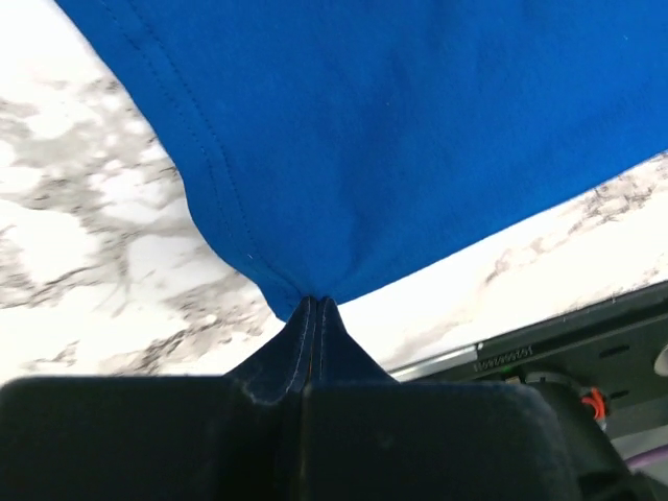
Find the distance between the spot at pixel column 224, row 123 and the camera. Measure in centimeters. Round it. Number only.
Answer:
15
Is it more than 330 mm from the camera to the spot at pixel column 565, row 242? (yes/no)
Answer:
no
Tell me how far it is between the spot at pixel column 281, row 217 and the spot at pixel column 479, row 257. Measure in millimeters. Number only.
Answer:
91
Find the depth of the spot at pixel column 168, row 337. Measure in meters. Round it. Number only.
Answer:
0.20
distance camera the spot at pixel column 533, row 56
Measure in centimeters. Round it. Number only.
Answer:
14
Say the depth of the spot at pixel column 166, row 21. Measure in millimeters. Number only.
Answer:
126
